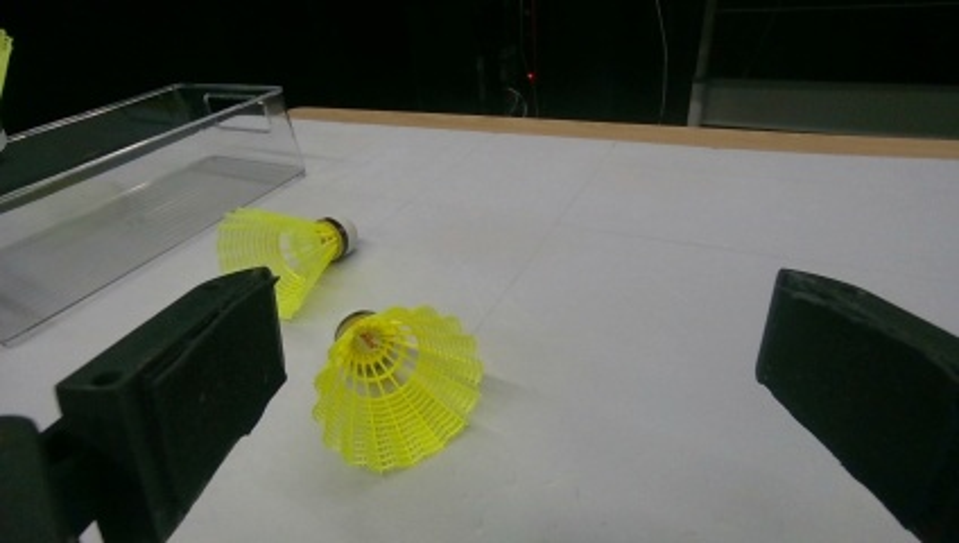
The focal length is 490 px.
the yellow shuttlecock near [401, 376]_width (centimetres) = 6.1
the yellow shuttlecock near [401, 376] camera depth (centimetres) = 21.5
